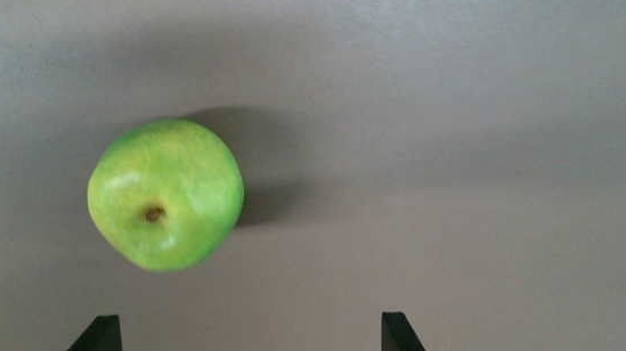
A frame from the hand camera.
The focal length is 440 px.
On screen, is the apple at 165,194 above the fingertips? Yes.
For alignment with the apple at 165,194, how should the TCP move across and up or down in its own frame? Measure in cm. Aligning the claw with the apple at 165,194 in the end effector's frame takes 4.6 cm to the left and 3.6 cm up.
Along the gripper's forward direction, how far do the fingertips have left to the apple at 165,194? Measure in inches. Close to 2.5 in.
